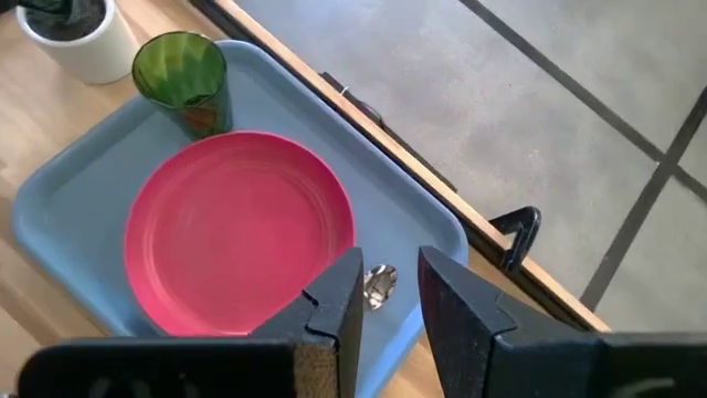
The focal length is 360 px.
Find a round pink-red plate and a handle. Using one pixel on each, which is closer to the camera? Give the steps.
Round pink-red plate: pixel (239, 230), depth ≈ 43.1 cm
Handle: pixel (519, 222), depth ≈ 48.6 cm
Comparison: 43.1 < 48.6
Closer: round pink-red plate
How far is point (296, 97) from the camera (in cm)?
48.2
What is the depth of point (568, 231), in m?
1.454
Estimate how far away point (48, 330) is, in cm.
38.2
